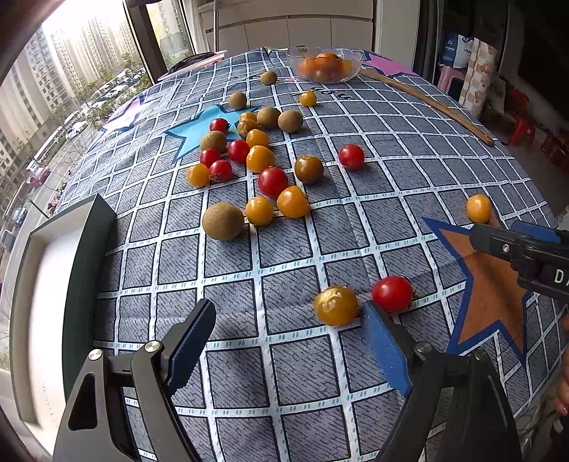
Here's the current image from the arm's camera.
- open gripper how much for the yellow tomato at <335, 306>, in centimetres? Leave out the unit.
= 2.3
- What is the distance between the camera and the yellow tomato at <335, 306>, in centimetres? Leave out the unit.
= 10.3
